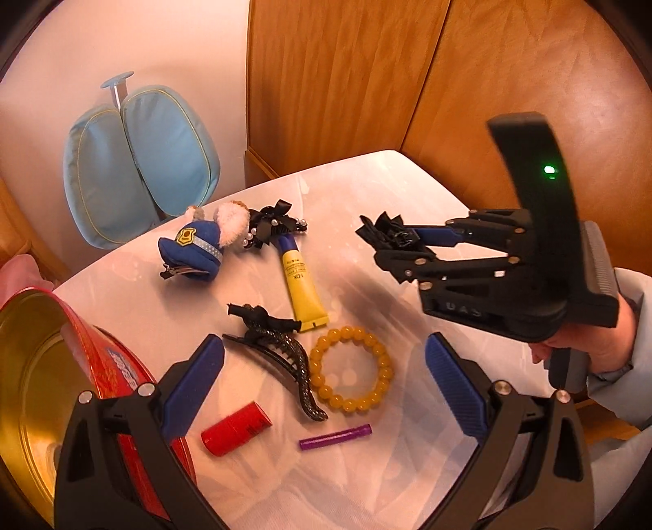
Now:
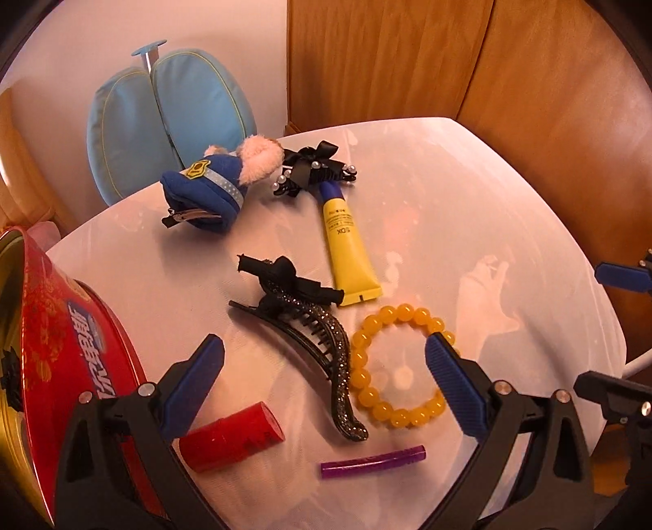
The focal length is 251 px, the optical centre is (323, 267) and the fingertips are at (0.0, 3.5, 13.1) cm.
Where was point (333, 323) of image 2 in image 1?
[295, 344]
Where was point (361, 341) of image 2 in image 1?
[316, 354]
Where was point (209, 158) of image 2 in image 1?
[193, 226]
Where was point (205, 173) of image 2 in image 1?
[194, 240]
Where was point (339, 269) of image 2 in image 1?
[297, 305]
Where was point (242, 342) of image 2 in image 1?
[235, 362]
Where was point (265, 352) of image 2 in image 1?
[251, 368]
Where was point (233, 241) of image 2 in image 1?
[218, 287]
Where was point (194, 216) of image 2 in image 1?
[186, 271]
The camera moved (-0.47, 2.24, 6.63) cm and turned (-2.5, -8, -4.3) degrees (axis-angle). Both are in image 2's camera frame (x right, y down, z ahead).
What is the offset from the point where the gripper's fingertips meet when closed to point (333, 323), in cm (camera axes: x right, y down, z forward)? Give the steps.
Match in image 1: (295, 344)
Lens distortion: small
Without the rotation = (295, 344) rotated by (2.5, 8, 4.3) degrees = (325, 331)
Shift in x = 325 - 333 = -8 px, too small to triangulate
Depth ≈ 13.2 cm
Right of the camera = (x - centre x) × depth / focal length = (333 - 323) × 13.2 / 251 = 0.5 cm
Down from the camera = (y - centre y) × depth / focal length = (323 - 267) × 13.2 / 251 = 2.9 cm
Offset = (right, down, depth) - fingertips = (0.5, 2.9, 13.2) - (0.0, 3.5, 13.1) = (0.5, -0.6, 0.1) cm
Between the fingers? yes
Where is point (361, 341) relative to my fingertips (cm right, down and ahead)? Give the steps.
Match in image 1: (316, 354)
Lens distortion: too large to triangulate
Depth ≈ 14.0 cm
Right of the camera = (x - centre x) × depth / focal length = (361 - 323) × 14.0 / 251 = 2.1 cm
Down from the camera = (y - centre y) × depth / focal length = (341 - 267) × 14.0 / 251 = 4.1 cm
Offset = (right, down, depth) - fingertips = (2.1, 4.1, 14.0) - (0.0, 3.5, 13.1) = (2.1, 0.6, 0.9) cm
Between the fingers? maybe
